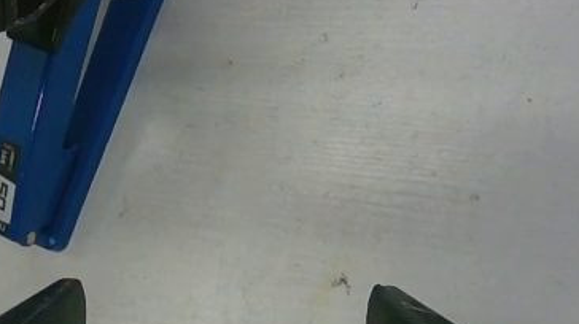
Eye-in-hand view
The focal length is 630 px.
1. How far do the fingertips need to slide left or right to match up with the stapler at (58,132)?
For the stapler at (58,132): 0.072 m left.
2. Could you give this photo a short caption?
Blue tool on a scuffed white surface
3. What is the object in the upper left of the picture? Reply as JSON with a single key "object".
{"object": "stapler"}
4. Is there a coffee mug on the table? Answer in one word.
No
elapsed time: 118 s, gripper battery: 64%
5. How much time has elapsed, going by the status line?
118 s
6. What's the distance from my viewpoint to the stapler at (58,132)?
That's 0.261 m.
